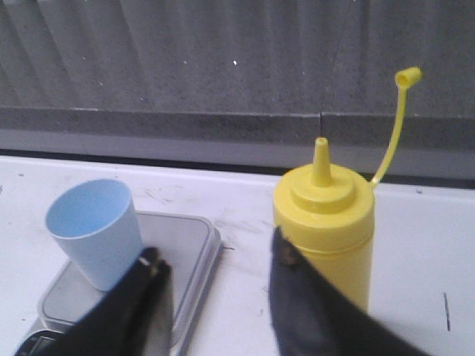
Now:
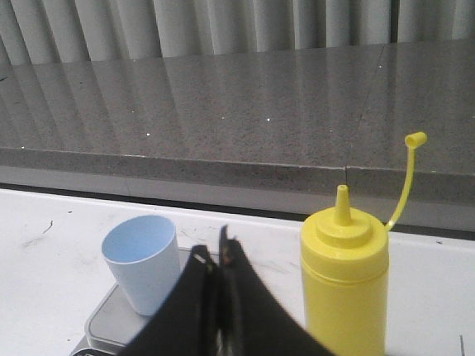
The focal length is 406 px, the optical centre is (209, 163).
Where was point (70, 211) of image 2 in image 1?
[21, 173]
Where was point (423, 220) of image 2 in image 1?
[401, 167]
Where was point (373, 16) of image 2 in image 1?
out of view
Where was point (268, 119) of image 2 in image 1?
[234, 62]
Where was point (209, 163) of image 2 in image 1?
[171, 115]
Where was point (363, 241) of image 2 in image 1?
[345, 204]
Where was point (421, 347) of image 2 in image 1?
[403, 305]
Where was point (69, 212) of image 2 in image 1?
[20, 175]
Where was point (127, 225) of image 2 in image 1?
[76, 194]
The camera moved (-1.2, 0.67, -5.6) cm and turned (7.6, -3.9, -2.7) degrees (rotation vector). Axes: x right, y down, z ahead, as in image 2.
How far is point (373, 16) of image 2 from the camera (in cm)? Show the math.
Same point in image 1: out of view, so can't triangulate
Depth ≈ 101.6 cm
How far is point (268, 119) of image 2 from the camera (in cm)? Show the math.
Same point in image 1: (234, 62)
Lens distortion: small
Without the rotation = (234, 62) rotated by (-7.6, 3.9, 2.7) degrees = (264, 119)
Disparity in x = 264 - 268 = -4 px, too small to triangulate
Depth ≈ 70.0 cm
